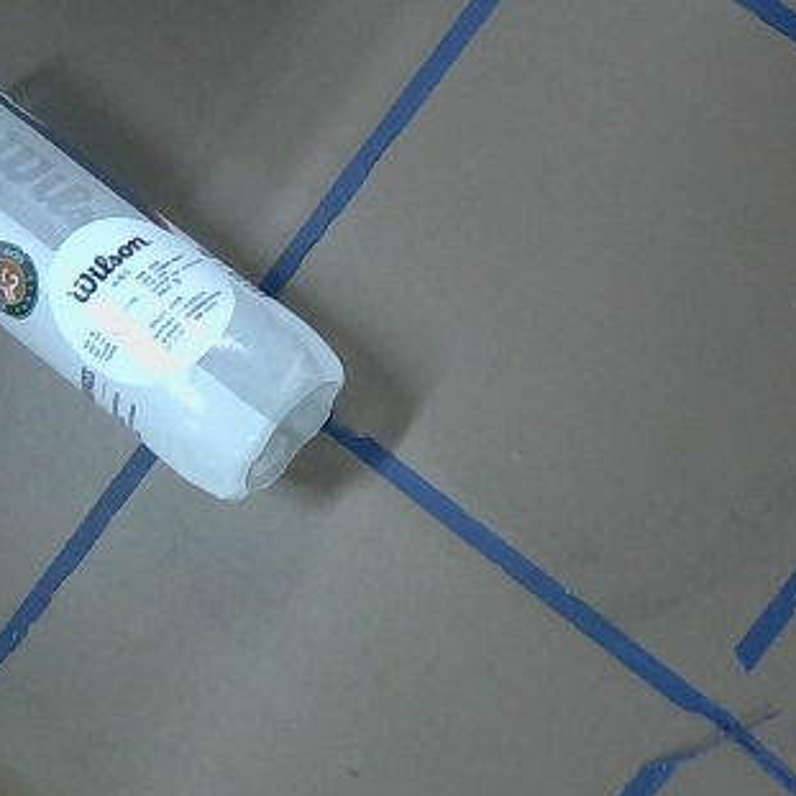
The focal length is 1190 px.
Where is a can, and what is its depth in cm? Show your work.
Location: (113, 295)
Opposite edges: (19, 338), (131, 202)
Size in the image = sqrt((131 - 19)^2 + (338 - 202)^2) = 176 px
Actual size ≈ 6.6 cm
Depth = focal length * actual size / size in the image = 1190 * 6.6 / 176 = 44.6 cm
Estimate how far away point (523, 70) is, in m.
0.49
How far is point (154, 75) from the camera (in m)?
0.51
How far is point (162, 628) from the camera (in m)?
0.50
